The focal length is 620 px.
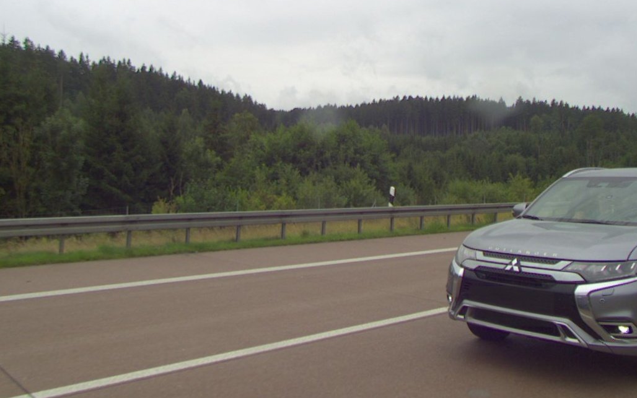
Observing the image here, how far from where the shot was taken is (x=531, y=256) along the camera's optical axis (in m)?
5.15

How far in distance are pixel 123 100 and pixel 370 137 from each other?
69.6 ft

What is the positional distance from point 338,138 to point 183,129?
2051cm

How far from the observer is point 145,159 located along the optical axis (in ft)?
172

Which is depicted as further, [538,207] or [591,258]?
[538,207]

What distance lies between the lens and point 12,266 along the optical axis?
399 inches

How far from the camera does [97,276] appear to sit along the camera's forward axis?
9.13 metres

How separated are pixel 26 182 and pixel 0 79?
7.04m

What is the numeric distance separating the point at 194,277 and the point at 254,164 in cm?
3211

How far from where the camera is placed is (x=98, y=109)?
5025 cm

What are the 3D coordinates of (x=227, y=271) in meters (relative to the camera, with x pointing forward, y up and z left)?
(9.62, -1.09, 1.42)

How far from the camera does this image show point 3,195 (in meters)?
43.0

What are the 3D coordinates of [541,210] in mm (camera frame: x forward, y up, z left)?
(6484, -112, -2331)

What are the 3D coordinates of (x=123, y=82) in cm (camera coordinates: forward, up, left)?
(5093, 941, 1636)

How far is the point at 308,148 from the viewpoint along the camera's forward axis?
41.9 metres

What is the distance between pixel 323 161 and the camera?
42.6m

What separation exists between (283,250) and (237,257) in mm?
1322

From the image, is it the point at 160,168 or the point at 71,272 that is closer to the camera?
the point at 71,272

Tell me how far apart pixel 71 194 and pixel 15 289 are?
36.6 m

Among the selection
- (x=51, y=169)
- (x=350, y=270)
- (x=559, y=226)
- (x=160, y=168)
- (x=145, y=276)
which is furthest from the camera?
(x=160, y=168)

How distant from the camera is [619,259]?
4.87 metres

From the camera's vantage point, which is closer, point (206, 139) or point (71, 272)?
point (71, 272)

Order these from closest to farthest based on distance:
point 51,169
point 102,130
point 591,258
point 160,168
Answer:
point 591,258, point 51,169, point 102,130, point 160,168
